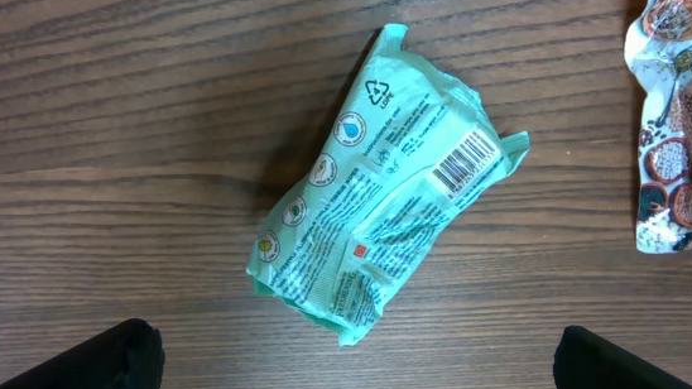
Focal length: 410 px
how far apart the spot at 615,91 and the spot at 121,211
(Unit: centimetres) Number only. 23
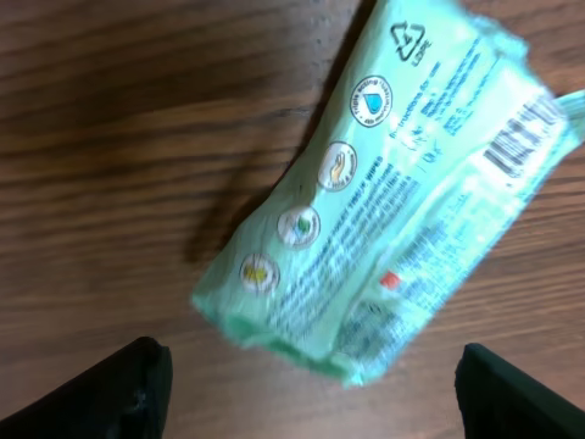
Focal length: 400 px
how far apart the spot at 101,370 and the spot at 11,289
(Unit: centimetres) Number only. 9
